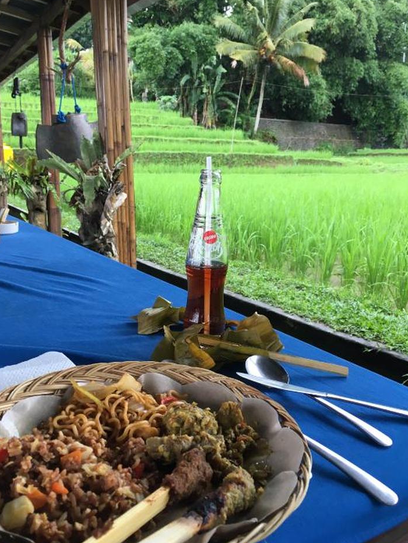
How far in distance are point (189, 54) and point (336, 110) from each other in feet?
11.3

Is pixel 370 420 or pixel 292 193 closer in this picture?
pixel 370 420

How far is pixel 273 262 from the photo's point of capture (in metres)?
3.37

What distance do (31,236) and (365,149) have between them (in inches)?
121

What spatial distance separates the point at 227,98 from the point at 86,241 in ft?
15.5

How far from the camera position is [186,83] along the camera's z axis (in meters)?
7.40

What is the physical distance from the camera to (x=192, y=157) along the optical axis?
720 centimetres

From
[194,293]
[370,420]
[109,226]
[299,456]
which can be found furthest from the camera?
[109,226]

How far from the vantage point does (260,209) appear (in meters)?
3.83

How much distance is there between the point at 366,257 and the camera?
264cm

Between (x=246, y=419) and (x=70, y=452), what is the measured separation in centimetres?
20

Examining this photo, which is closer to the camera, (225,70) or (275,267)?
(275,267)

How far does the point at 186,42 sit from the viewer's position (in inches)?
276

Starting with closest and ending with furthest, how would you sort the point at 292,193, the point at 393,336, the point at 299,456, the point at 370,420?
the point at 299,456 → the point at 370,420 → the point at 393,336 → the point at 292,193

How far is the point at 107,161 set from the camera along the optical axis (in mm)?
2694

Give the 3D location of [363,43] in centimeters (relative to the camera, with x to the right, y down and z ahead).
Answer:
(141, -200, 423)

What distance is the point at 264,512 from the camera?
420 mm

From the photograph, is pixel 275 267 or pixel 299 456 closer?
pixel 299 456

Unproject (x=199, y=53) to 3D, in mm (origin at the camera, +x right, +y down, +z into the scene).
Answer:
(-73, -3189, 7043)

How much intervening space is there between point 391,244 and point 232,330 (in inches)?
74.4

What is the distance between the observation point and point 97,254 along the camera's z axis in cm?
193

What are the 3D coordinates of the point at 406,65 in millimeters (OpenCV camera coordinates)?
(1567, -1595, 3733)

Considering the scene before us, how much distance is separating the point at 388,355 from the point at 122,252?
6.54 feet
